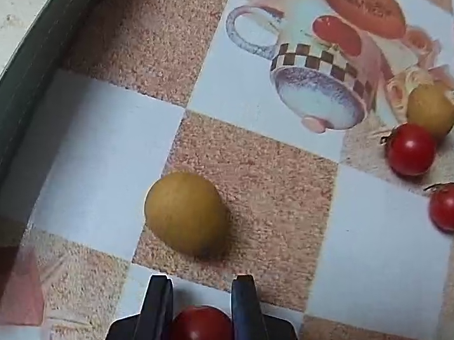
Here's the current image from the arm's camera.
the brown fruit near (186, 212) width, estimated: 2.7 cm
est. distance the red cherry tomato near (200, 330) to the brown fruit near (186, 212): 3.5 cm
